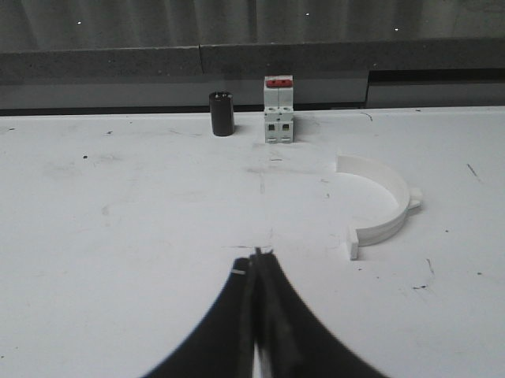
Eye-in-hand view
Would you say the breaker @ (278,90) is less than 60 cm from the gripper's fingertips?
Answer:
Yep
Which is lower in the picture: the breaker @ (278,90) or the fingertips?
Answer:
The fingertips
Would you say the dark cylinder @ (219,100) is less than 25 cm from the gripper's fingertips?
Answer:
Nope
